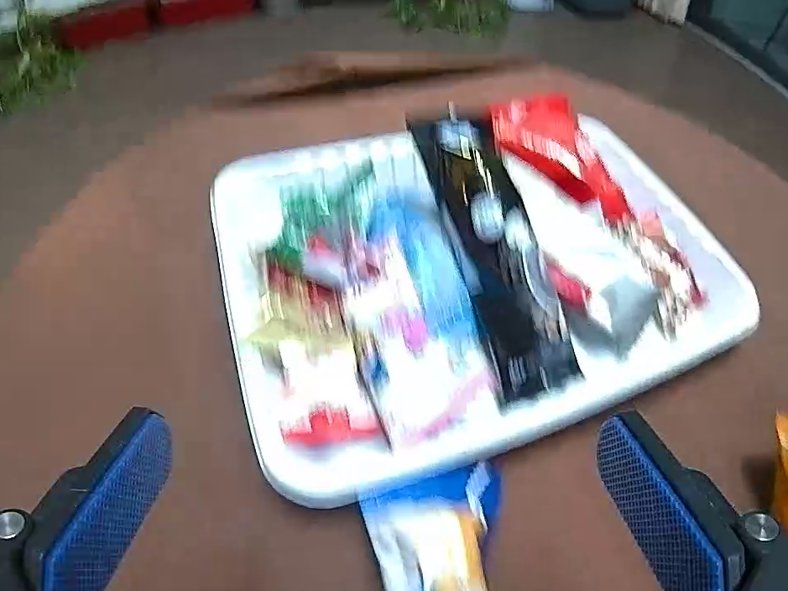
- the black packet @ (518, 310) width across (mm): 43
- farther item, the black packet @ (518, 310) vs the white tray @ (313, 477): black packet
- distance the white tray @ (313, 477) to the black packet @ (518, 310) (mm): 130
